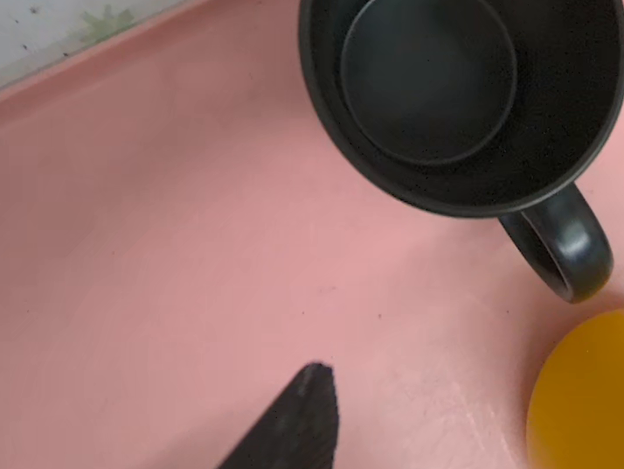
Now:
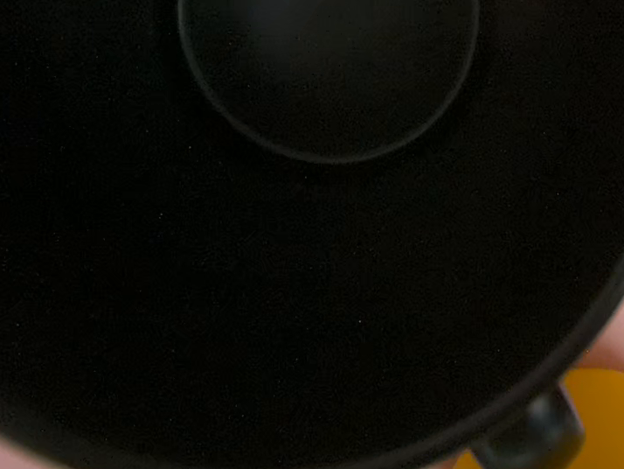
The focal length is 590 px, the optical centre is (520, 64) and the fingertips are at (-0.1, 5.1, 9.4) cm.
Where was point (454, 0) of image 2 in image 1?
[500, 55]
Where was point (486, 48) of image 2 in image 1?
[524, 82]
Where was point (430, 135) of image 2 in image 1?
[495, 142]
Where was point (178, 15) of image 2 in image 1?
[345, 94]
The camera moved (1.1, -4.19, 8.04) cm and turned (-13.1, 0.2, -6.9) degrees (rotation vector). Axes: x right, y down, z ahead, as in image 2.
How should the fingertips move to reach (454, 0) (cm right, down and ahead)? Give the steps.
Same point in image 1: (500, 55)
Lens distortion: small
Corrected for the turn = (500, 55) rotated by (13.1, -0.2, 6.9) degrees = (507, -85)
Disparity in y = -85 - 0 = -85 px
Pixels from centre = -85 - 64 = -149 px
Depth = (focal length * move down - pixels from centre * move ahead) / disparity = (590 * (-4.19) - (-149) * 8.04) / (-85) = (-2472.1 - (-1197.96)) / (-85) = -1274.14 / (-85) = 15.0 cm
Right of the camera = (x - centre x) * depth / focal length = (454 - 520) * 15.0 / 590 = -1.7 cm
Down from the camera = (y - centre y) * depth / focal length = (0 - 64) * 15.0 / 590 = -1.6 cm
From the fingertips = (right, down, depth) - fingertips = (-1.7, -1.6, 15.0) - (-0.1, 5.1, 9.4) = (-1.6, -6.7, 5.6) cm
Between the fingers? no
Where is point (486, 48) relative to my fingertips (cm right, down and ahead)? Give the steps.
Same point in image 1: (524, 82)
Lens distortion: small
Corrected for the turn = (524, 82) rotated by (13.1, -0.2, 6.9) degrees = (528, -54)
Disparity in y = -54 - 48 = -102 px
Pixels from centre = -54 - 64 = -118 px
Depth = (focal length * move down - pixels from centre * move ahead) / disparity = (590 * (-4.19) - (-118) * 8.04) / (-102) = (-2472.1 - (-948.72)) / (-102) = -1523.38 / (-102) = 14.9 cm
Right of the camera = (x - centre x) * depth / focal length = (486 - 520) * 14.9 / 590 = -0.9 cm
Down from the camera = (y - centre y) * depth / focal length = (48 - 64) * 14.9 / 590 = -0.4 cm
From the fingertips = (right, down, depth) - fingertips = (-0.9, -0.4, 14.9) - (-0.1, 5.1, 9.4) = (-0.8, -5.5, 5.5) cm
Between the fingers? no
